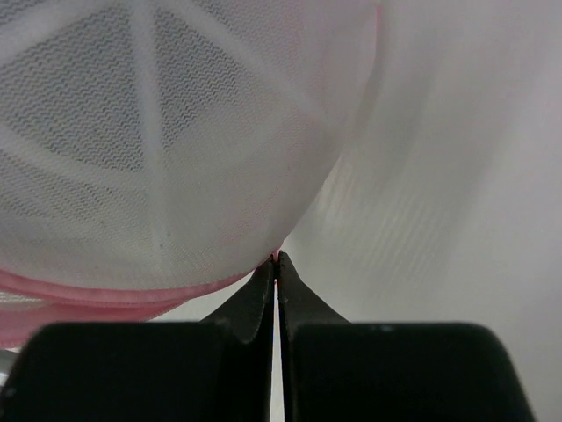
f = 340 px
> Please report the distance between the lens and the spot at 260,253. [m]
0.128 meters
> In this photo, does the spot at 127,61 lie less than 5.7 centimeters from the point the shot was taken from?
Nope
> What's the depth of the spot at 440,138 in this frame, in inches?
6.5 inches
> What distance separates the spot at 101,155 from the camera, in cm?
9.0 centimeters
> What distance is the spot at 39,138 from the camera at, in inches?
3.2 inches
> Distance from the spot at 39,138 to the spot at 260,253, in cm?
7.6 centimeters
